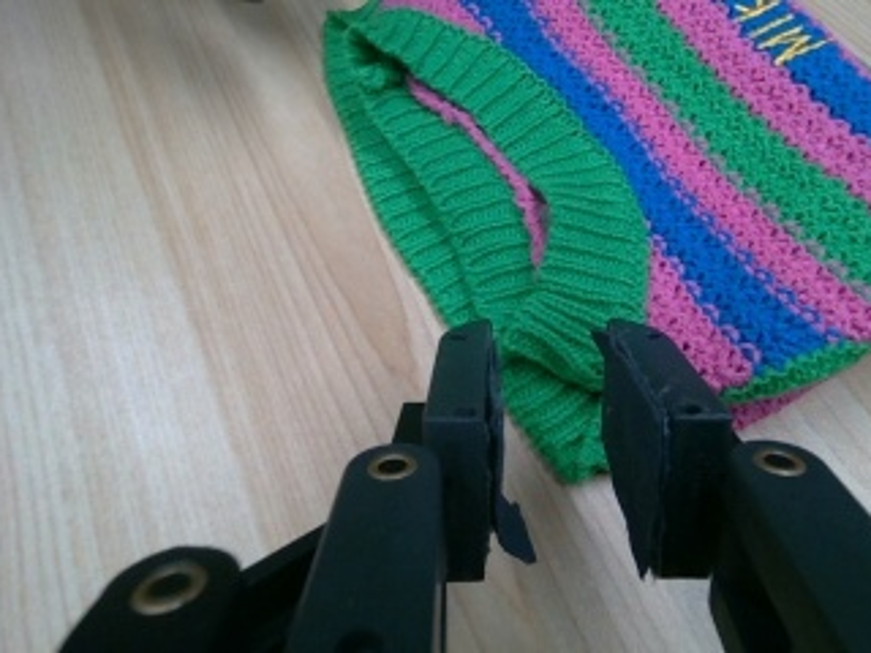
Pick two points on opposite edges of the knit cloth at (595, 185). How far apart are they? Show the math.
Real span ≈ 12.5 cm
Edge pixels: (425, 287), (837, 42)
Apparent span = sqrt((837 - 425)^2 + (287 - 42)^2) = 479 px
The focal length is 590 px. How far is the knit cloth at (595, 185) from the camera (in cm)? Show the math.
Depth = focal length * real span / apparent span = 590 * 12.5 / 479 = 15.4 cm
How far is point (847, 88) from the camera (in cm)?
14.7
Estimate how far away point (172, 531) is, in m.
0.115
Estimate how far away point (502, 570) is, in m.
0.116
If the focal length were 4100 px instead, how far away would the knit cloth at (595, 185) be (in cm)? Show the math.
Depth = focal length * real span / apparent span = 4100 * 12.5 / 479 = 107.0 cm
